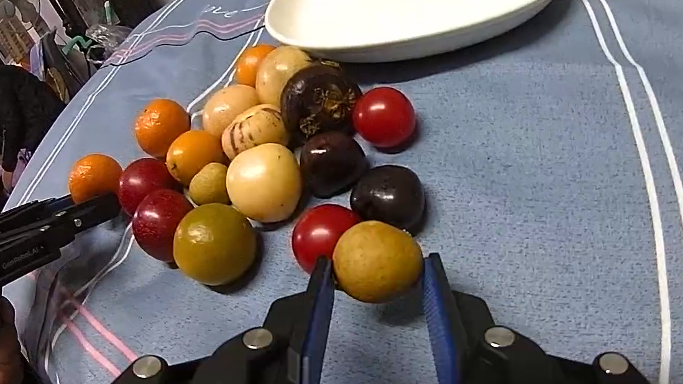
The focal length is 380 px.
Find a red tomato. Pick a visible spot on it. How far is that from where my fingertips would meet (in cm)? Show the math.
Where the fingertips would meet: at (383, 274), depth ≈ 12.9 cm
Red tomato: at (322, 235), depth ≈ 14.3 cm
Forward = object depth - fingertip depth = 14.3 - 12.9 = 1.4 cm
Right of the fingertips ≈ -2.3 cm
Down from the fingertips ≈ -1.2 cm
Distance = √(forward² + right² + down²) = √(1.4² + (-2.3)² + (-1.2)²) = 2.9 cm
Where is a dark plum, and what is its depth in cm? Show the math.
Location: (386, 198)
Edges: (355, 185), (426, 205)
Apparent span = √((426 - 355)² + (205 - 185)²) = 74 px
Physical span ≈ 3.1 cm
Distance = focal length · physical span / apparent span = 380 · 3.1 / 74 = 15.9 cm
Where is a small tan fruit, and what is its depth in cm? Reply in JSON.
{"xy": [376, 260], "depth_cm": 10.9}
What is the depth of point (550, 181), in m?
0.153
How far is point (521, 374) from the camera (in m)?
0.062
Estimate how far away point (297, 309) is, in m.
0.087
